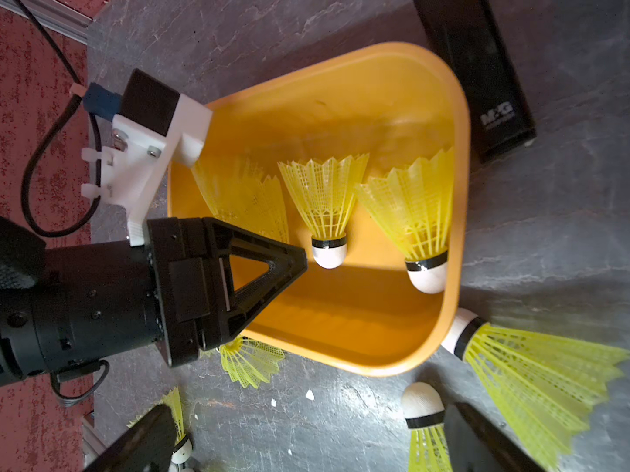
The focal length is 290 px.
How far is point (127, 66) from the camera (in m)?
0.444
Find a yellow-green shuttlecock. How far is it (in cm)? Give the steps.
Position in the image: (318, 183)
Opposite edges: (323, 162), (334, 267)
Size in pixels = √((334 - 323)² + (267 - 162)²) = 106 px
Actual size ≈ 7.3 cm
Depth = focal length · actual size / size in pixels = 290 · 7.3 / 106 = 20.0 cm
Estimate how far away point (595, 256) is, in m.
0.154
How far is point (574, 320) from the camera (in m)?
0.160
